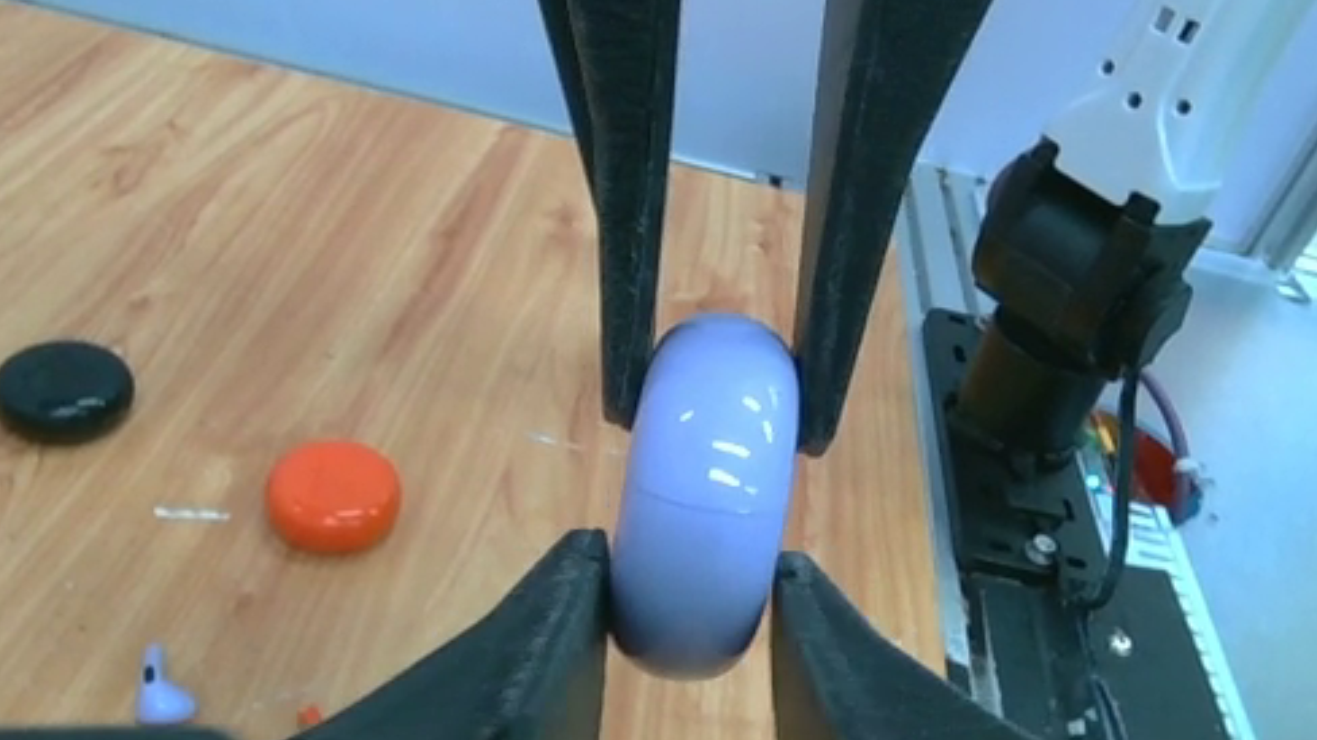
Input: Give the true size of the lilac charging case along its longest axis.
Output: 45mm
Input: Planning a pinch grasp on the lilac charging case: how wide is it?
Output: 19mm
